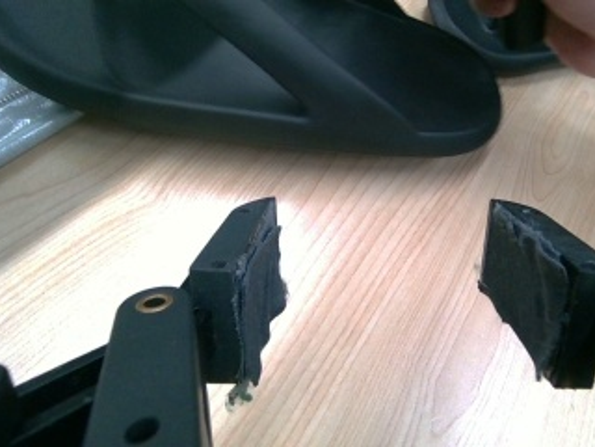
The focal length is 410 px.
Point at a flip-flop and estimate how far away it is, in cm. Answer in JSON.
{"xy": [274, 75], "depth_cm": 20.2}
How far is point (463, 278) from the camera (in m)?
0.234
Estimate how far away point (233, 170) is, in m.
0.222
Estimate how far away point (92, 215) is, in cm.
19.0
